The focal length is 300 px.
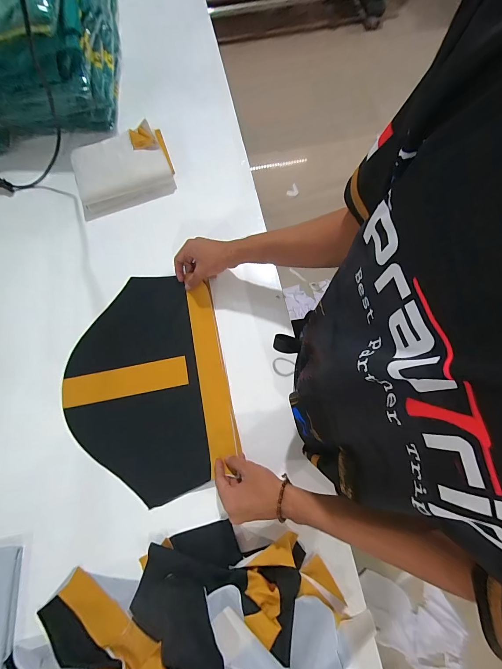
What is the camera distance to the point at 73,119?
27.94 inches

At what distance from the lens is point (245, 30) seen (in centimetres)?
205.6

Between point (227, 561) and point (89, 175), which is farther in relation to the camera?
point (89, 175)

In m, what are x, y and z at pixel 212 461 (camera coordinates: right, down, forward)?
(-0.064, 0.210, 0.497)

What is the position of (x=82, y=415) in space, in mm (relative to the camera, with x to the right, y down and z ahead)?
(-304, 146, 542)

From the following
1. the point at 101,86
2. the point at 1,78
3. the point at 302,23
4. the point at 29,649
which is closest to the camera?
the point at 29,649

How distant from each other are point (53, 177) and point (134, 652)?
36.48 inches

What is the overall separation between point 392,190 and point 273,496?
1.275 ft

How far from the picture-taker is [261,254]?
20.35 inches

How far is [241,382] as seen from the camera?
0.560 meters

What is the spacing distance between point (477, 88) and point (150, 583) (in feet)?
2.129

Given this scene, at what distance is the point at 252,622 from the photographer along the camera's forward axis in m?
0.407

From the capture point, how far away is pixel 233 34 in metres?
2.050

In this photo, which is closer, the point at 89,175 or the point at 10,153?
the point at 89,175

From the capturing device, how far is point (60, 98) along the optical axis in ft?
2.155

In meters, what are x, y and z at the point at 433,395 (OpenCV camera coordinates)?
(0.123, 0.041, 0.203)

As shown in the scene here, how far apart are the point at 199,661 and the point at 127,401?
37.7 centimetres

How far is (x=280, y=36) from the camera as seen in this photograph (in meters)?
1.888

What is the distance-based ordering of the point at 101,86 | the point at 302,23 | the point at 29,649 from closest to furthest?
the point at 29,649
the point at 101,86
the point at 302,23

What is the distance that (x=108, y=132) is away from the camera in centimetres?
76.8

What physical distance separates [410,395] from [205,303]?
0.450m

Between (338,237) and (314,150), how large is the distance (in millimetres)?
1576

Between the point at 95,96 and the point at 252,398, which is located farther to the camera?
the point at 95,96
